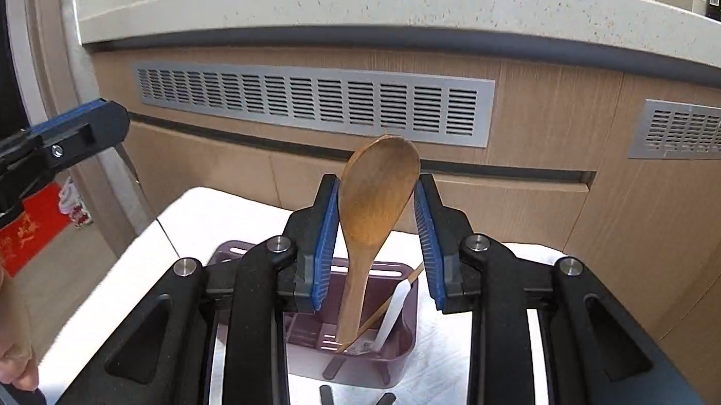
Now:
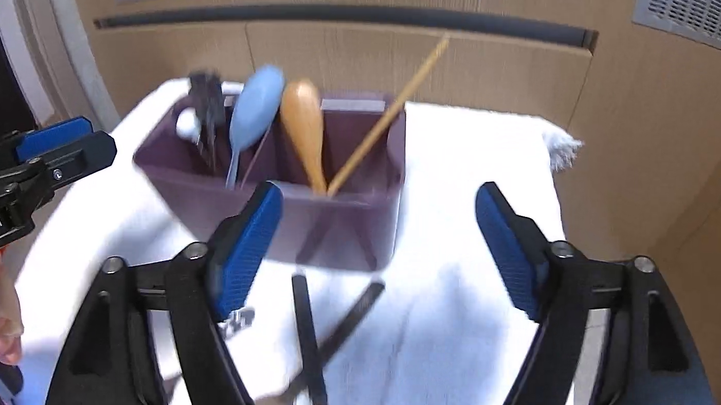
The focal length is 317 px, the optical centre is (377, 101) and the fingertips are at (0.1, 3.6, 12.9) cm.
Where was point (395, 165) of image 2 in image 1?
[407, 335]
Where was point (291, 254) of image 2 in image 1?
[318, 371]
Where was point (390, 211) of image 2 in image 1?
[401, 362]
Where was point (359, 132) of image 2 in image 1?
[379, 295]
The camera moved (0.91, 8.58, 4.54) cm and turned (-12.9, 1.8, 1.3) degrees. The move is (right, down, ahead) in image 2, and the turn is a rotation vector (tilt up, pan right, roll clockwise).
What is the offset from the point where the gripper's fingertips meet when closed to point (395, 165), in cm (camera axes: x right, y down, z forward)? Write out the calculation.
In image 1: (407, 335)
Lens distortion: too large to triangulate
Estimated depth ≈ 17.5 cm
Right of the camera = (x − centre x) × depth ÷ focal length = (395 − 377) × 17.5 ÷ 317 = 1.0 cm
Down from the camera = (y − centre y) × depth ÷ focal length = (165 − 101) × 17.5 ÷ 317 = 3.5 cm
Offset = (right, down, depth) − fingertips = (1.0, 3.5, 17.5) − (0.1, 3.6, 12.9) = (0.9, -0.1, 4.6) cm
Is that point where the fingertips would close? no
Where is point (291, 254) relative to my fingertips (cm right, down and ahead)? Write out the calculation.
In image 1: (318, 371)
Lens distortion: too large to triangulate
Estimated depth ≈ 20.6 cm
Right of the camera ≈ -6.3 cm
Down from the camera ≈ 11.2 cm
Offset = (right, down, depth) − fingertips = (-6.3, 11.2, 20.6) − (0.1, 3.6, 12.9) = (-6.4, 7.6, 7.7) cm
Is that point where the fingertips would close? no
